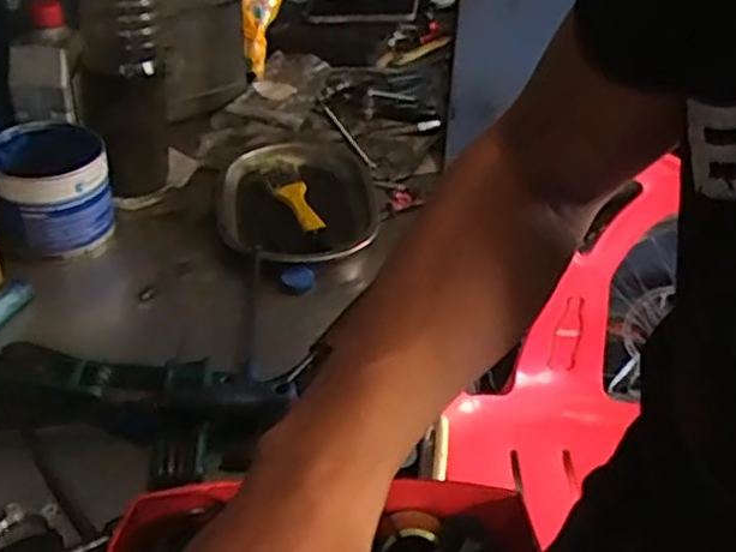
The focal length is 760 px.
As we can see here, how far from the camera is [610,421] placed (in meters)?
1.165

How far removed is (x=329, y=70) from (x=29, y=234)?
0.488 meters

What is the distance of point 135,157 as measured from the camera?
829 millimetres

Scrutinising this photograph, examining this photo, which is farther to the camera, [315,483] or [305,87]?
[305,87]

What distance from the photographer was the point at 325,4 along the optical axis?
43.44 inches

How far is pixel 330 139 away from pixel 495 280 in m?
0.545

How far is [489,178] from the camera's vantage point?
0.382 meters

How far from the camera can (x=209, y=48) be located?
912mm

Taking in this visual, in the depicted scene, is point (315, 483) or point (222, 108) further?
point (222, 108)

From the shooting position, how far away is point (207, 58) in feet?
3.002

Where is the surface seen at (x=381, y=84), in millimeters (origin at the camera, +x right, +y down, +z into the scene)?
(17, -253, 1010)

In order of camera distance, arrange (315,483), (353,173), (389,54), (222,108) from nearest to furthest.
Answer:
(315,483) < (353,173) < (222,108) < (389,54)

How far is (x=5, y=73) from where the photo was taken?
69.4 cm

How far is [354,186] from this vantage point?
85.3cm

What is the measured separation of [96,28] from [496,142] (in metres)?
0.501

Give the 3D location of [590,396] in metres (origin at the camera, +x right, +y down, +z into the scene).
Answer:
(0.332, 0.180, 1.157)

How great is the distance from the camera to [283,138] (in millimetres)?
877

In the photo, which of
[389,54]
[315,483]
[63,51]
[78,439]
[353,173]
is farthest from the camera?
[389,54]

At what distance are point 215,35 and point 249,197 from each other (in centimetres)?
23.0

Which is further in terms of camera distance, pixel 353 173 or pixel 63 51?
pixel 353 173

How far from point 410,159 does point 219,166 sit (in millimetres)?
215

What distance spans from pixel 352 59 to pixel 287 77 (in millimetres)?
97

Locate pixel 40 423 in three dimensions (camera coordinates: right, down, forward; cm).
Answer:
(-23.1, 10.4, 53.0)
